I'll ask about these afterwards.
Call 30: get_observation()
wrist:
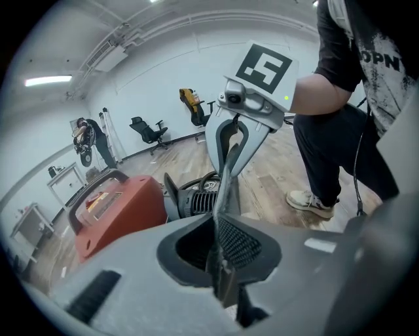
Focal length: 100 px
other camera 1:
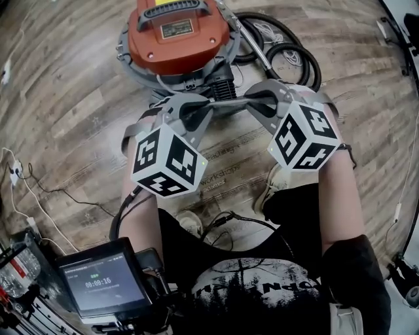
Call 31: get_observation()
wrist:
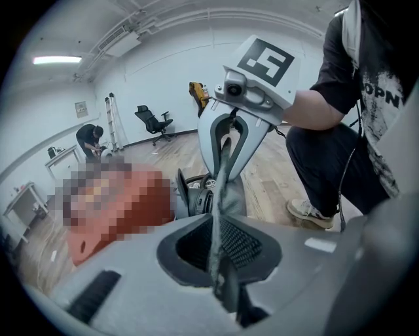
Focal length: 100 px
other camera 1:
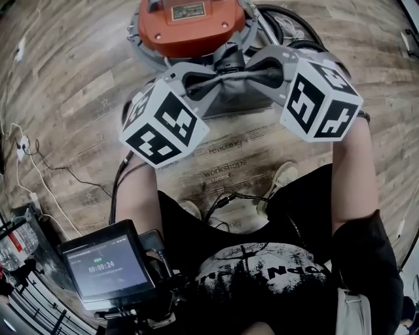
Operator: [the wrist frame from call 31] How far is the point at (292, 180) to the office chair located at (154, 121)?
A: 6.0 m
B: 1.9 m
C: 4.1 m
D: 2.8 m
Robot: D
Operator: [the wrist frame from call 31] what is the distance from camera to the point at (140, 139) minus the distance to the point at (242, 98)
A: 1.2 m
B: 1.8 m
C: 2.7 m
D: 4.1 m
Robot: C
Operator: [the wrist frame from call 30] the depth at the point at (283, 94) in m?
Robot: 0.1 m
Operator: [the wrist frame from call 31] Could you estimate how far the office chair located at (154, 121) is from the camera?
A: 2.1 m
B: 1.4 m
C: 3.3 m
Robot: A
